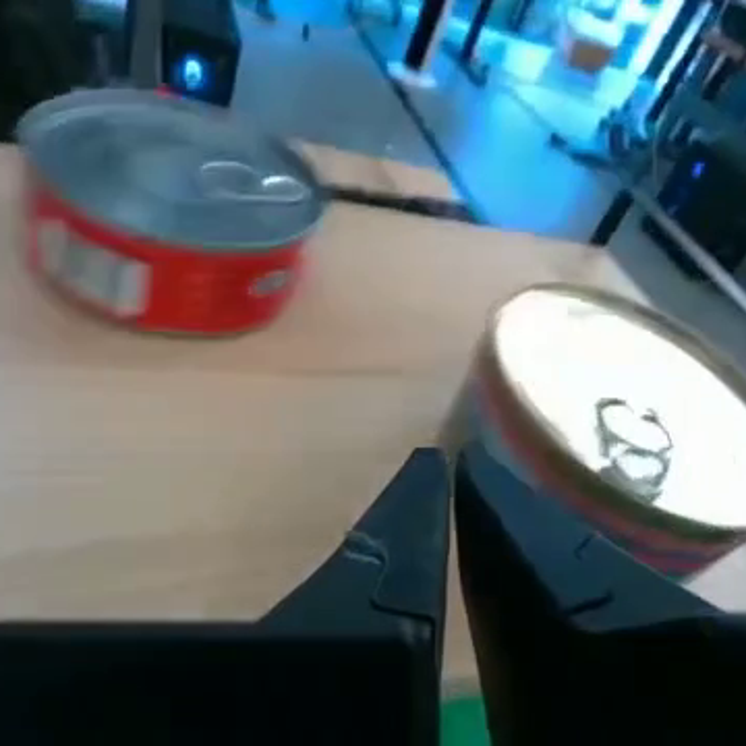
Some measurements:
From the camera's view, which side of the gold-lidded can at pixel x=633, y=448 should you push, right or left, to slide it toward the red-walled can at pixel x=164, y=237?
right
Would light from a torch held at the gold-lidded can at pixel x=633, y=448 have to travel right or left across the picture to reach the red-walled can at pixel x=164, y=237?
left
